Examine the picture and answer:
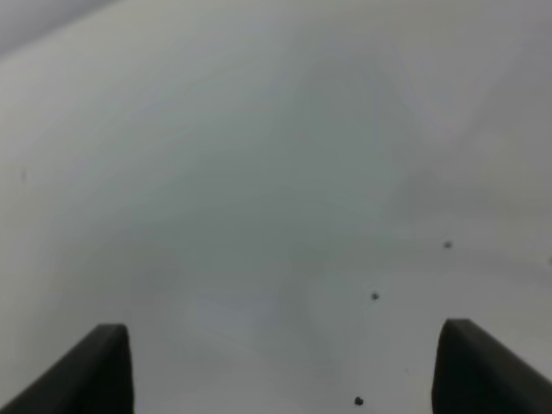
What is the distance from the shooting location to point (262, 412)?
0.21m

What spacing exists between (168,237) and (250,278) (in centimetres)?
6.0

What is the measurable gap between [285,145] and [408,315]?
10.7 cm

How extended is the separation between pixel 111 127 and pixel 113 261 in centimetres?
10.4

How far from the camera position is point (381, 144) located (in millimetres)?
246

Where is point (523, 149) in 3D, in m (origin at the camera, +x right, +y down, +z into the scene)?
(0.081, -0.019, 0.207)

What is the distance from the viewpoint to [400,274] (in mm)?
210

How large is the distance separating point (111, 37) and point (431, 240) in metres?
0.31

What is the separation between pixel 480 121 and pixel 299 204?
0.252 feet

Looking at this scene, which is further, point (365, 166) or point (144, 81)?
point (144, 81)

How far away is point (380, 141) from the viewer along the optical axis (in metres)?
0.25

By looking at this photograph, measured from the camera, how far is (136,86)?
0.38 m

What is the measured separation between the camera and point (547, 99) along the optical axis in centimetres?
21.1

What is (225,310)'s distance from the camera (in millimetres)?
250

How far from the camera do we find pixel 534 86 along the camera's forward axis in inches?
8.52

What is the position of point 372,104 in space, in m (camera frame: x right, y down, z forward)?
(0.040, -0.043, 0.261)

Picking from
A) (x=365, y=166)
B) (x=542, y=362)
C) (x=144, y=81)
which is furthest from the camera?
(x=144, y=81)

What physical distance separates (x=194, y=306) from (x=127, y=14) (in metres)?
0.26

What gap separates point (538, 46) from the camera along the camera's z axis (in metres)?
0.23

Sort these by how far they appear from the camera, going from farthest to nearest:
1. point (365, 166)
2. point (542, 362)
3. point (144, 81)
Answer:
1. point (144, 81)
2. point (365, 166)
3. point (542, 362)

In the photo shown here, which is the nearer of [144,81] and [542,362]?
[542,362]

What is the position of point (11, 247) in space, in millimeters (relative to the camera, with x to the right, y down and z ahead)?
(-155, 24, 362)

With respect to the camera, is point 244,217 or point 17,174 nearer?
point 244,217
